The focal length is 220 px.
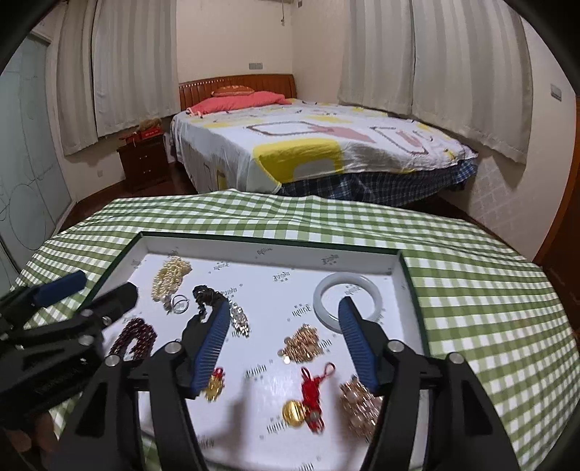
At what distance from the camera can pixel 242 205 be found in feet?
1.267

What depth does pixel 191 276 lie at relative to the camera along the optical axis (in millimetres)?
243

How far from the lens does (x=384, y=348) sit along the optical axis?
7.2 centimetres

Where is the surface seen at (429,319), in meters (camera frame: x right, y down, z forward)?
(0.153, 0.074, 0.186)

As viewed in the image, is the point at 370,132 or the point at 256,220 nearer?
the point at 256,220

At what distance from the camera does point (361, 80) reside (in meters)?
1.396

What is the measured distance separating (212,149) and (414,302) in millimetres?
668

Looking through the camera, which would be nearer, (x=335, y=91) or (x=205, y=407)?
(x=205, y=407)

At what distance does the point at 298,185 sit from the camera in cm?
47.7

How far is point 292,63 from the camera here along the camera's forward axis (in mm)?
2067

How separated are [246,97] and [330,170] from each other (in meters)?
1.780

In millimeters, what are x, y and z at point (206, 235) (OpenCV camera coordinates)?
(-88, -15, 249)

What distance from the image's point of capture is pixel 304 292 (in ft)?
0.730

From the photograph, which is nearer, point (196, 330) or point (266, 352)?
point (196, 330)

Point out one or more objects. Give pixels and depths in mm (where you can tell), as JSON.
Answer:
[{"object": "white bangle", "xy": [346, 296]}, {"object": "white-lined tray", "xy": [275, 249], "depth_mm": 242}, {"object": "red-tasselled gold charm", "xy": [308, 398], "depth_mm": 134}, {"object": "dark cord bracelet", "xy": [206, 294]}, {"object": "pearl strand", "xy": [170, 277]}, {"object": "dark red bead strand", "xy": [137, 335]}]

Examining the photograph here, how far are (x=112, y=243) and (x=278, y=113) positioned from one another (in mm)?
1104

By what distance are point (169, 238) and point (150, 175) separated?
1.968 m

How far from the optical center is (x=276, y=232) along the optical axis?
0.284 m
